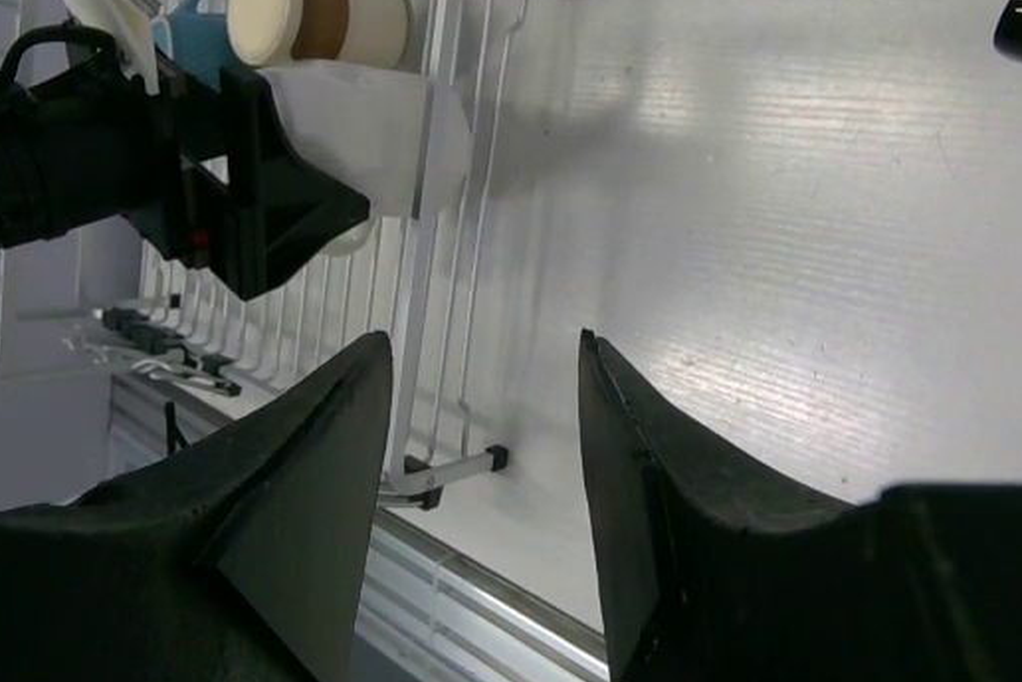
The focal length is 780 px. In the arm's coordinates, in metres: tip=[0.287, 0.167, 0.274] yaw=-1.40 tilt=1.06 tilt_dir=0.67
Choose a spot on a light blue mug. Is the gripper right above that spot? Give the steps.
Light blue mug: pixel (191, 36)
Going straight down, the gripper lands at: (881, 296)
Offset right in the picture ≈ -0.342 m
Offset up in the picture ≈ 0.147 m
Picture right, in the arm's axes = (cos(yaw), sin(yaw)) = (cos(-1.40), sin(-1.40)) = (0.170, -0.985)
Picture up, in the arm's axes = (-sin(yaw), cos(yaw)) = (0.985, 0.170)
Move = offset right * picture right + offset up * picture up = -0.342 * (0.170, -0.985) + 0.147 * (0.985, 0.170) = (0.087, 0.362) m
New position = tip + move = (0.287, 0.167) + (0.087, 0.362) = (0.374, 0.529) m
Length of the move = sqrt(0.087^2 + 0.362^2) = 0.372 m
Lined up (within 0.02 m)? 0.372 >= 0.02, so no
